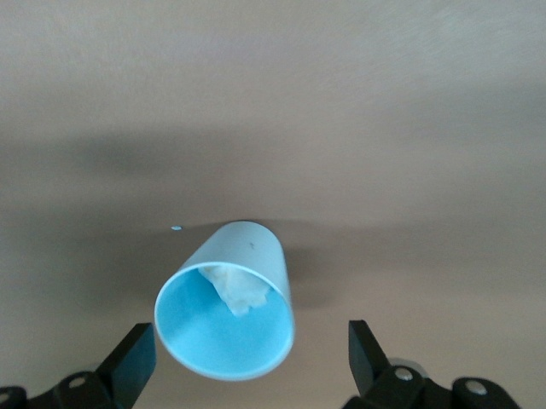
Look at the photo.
(1) At which pixel can you see the cup, and how far away, in cm? Don't guess: give "N/A" if it isn't shown.
Solution: (226, 319), 21.2 cm
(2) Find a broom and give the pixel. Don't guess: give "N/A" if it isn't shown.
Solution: N/A
